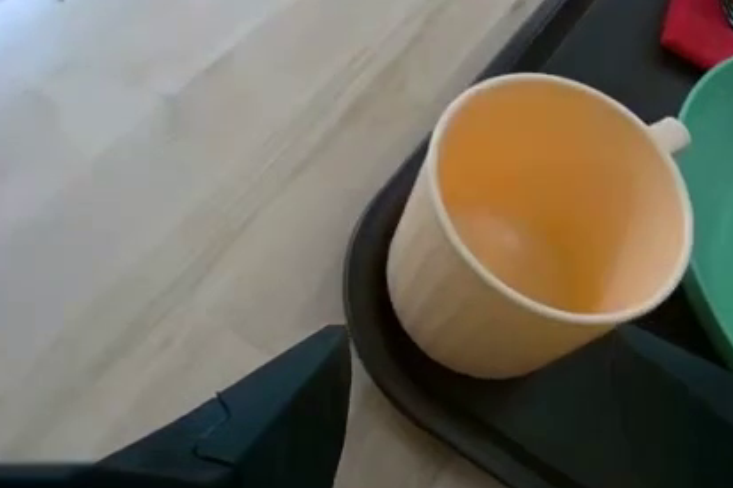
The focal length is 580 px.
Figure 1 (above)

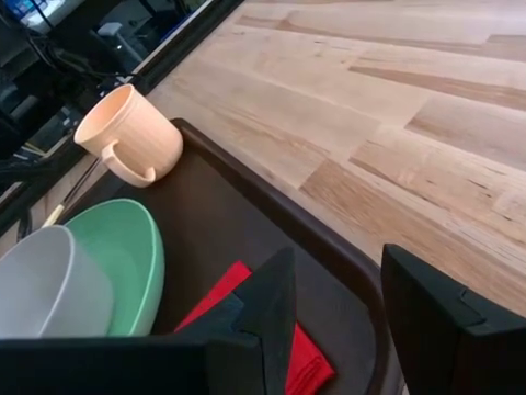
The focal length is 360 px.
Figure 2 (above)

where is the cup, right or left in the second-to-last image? right
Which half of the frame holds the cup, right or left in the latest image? left
